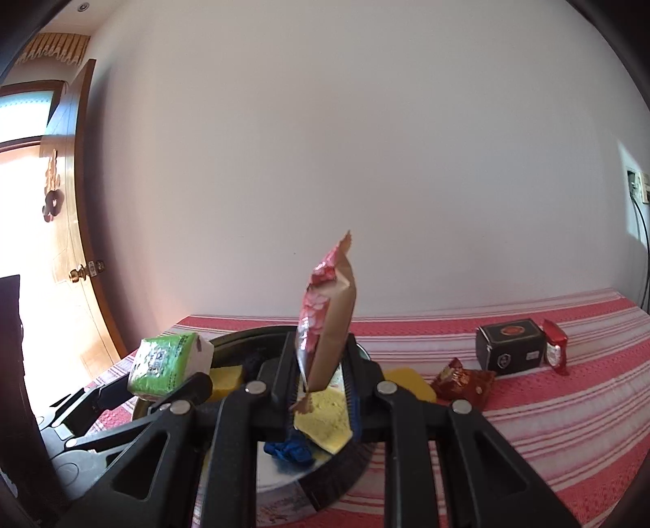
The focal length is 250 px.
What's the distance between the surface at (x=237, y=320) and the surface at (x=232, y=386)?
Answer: 31.9 cm.
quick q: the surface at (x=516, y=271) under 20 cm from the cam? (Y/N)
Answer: N.
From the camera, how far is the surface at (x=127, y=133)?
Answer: 54.6 cm.
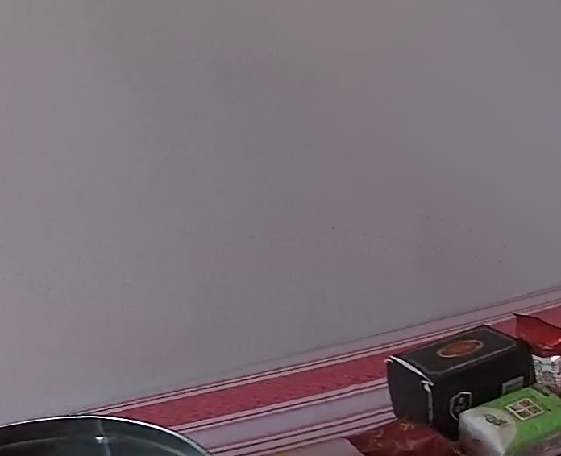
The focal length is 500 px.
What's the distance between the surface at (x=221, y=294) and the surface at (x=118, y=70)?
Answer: 23.0 cm.
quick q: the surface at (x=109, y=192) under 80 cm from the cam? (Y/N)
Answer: Y.
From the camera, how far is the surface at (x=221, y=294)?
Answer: 46.1 cm.
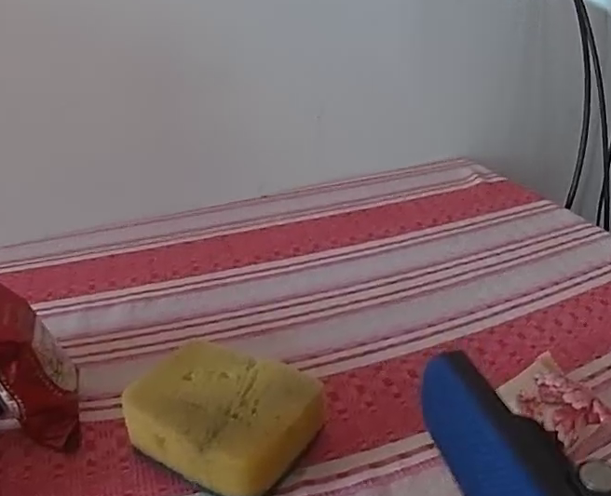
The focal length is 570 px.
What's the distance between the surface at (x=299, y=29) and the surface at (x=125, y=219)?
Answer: 21.1 cm.
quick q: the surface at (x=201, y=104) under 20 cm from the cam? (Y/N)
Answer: N.
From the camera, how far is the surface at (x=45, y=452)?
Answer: 22.2 cm.
